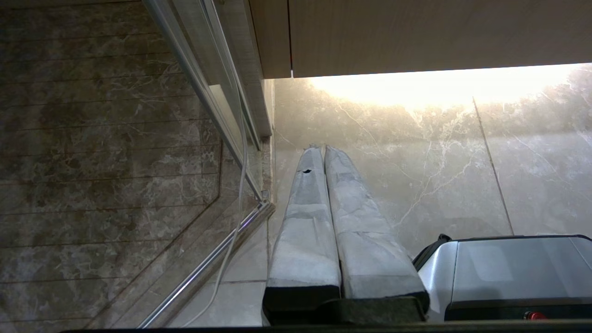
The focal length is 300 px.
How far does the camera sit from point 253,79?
1.684ft

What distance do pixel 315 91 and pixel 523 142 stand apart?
0.537 metres

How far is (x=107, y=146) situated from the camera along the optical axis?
0.731 m

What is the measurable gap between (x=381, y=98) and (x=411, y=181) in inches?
9.35

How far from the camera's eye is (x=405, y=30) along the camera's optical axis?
500mm

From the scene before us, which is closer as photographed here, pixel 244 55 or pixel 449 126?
pixel 244 55

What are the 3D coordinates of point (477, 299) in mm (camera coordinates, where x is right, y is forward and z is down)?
(250, 407, 176)

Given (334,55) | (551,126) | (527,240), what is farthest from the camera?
(551,126)

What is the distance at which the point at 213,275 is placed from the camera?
623 mm

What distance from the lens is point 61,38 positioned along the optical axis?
862 mm

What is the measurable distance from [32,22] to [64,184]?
0.571m

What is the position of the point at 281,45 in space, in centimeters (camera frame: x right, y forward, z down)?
(-2.4, 50.8, -21.6)

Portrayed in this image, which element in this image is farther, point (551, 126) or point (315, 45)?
point (551, 126)

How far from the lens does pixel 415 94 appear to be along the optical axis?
789 millimetres

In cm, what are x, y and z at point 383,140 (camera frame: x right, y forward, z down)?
(21.9, 74.5, -7.8)

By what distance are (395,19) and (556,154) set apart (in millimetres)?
577

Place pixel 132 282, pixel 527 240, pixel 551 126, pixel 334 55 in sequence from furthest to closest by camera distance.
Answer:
pixel 551 126 > pixel 132 282 > pixel 334 55 > pixel 527 240

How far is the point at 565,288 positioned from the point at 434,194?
31.0 centimetres

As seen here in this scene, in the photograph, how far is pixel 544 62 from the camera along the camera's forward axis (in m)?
0.590

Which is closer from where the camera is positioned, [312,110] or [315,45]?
[315,45]

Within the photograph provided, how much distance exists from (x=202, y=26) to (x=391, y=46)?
1.227 feet

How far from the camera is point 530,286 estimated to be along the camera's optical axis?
0.408m

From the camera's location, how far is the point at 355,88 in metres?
0.797
